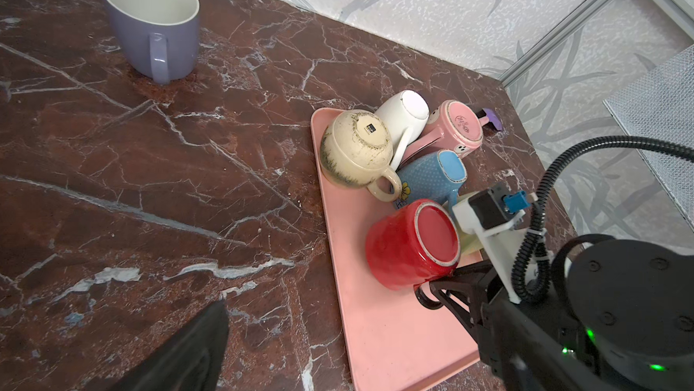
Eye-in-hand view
Which way, leftward or rightward in the camera's view, must the handle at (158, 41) be slid to knock into the red mug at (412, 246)?
=> rightward
Looking from the camera, on which side of the handle would you find the red mug, right or left?
=> right
